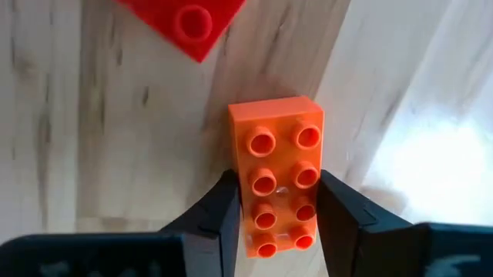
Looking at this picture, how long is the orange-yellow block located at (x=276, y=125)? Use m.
About 0.06 m.

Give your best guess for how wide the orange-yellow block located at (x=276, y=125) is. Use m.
Roughly 0.03 m.

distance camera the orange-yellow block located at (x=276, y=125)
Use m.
Somewhere near 0.09 m.

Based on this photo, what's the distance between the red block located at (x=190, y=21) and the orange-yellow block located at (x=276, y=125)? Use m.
Just about 0.04 m.

